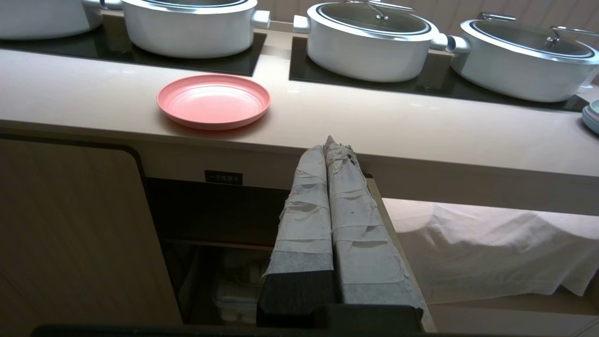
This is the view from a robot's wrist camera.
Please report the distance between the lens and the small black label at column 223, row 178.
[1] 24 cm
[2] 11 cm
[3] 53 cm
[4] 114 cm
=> 3
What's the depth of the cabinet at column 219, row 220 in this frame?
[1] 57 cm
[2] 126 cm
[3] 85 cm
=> 3
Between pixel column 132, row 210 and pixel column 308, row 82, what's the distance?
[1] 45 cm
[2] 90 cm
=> 1
